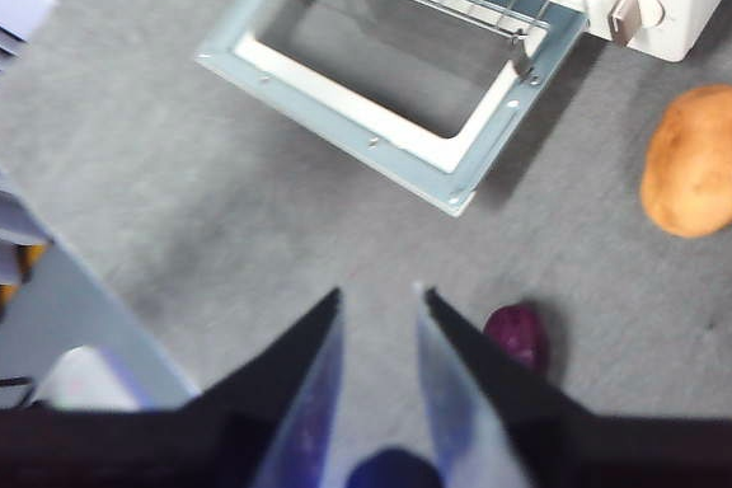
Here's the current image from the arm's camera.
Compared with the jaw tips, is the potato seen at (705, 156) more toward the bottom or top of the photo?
The potato seen at (705, 156) is nearer the top of the photo than the jaw tips.
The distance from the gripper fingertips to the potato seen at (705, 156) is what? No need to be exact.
The potato seen at (705, 156) is 26 centimeters away.
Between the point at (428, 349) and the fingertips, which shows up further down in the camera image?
In the camera image, the point at (428, 349) appears further down.
